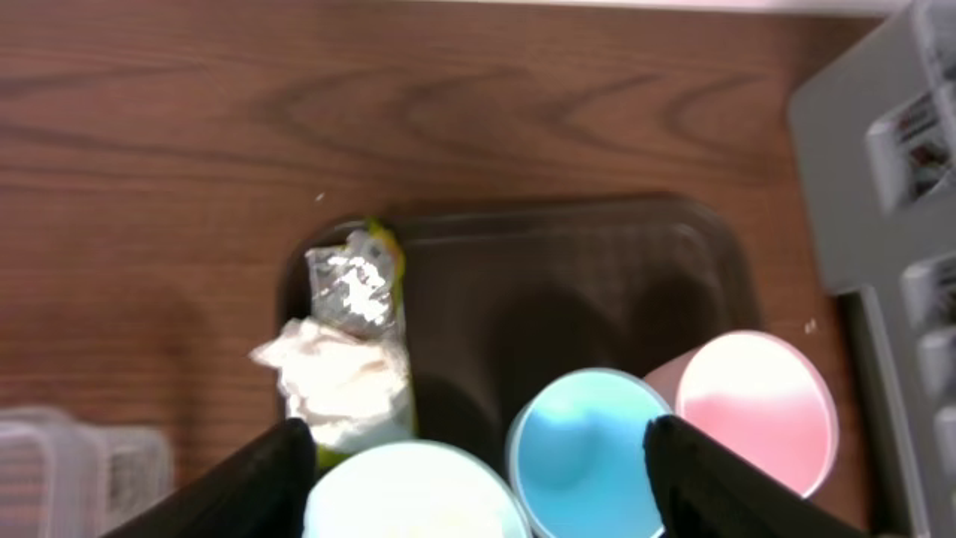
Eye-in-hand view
**Report the distance the pink cup lies ahead of the fingertips along the gripper's heading. Reply in plain English.**
Ignoring sideways offset, the pink cup is ahead of the fingertips along the tool axis by 12.9 cm.

**Find the left/right offset of the pink cup relative to the tips of the gripper. Reply in plain English.**
The left-right offset of the pink cup with respect to the end effector is 13.7 cm to the right.

